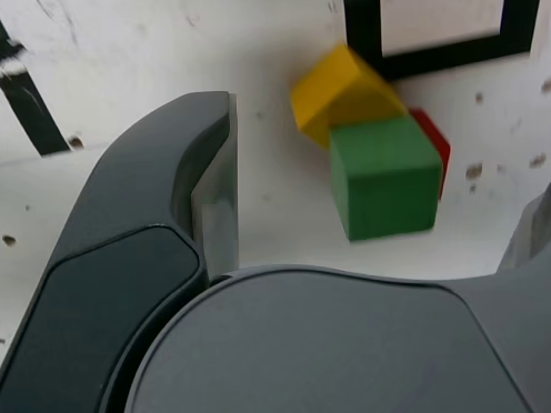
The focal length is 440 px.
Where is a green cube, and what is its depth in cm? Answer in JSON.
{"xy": [386, 167], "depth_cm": 19.0}
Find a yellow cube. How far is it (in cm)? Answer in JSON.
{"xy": [341, 92], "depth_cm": 21.0}
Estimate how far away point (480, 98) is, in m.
0.249
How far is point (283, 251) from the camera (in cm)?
31.9
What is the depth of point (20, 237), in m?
0.307
